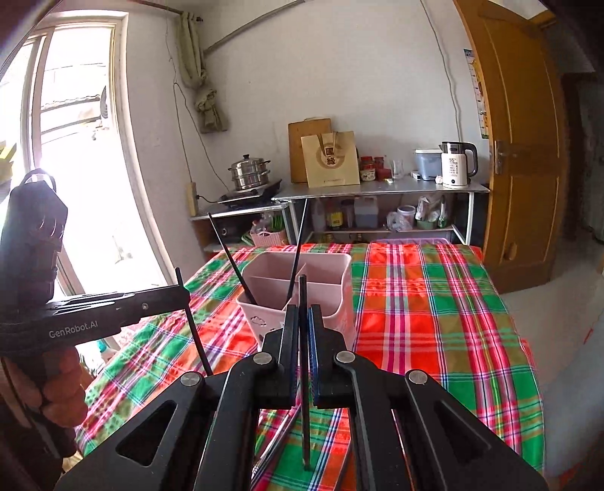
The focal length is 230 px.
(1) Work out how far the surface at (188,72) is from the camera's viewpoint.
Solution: about 115.9 cm
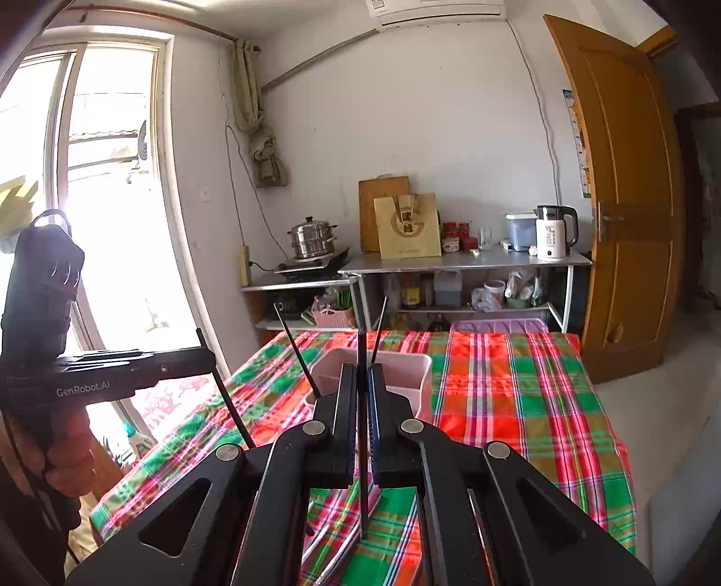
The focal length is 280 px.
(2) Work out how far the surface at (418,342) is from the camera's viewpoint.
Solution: about 62.2 cm
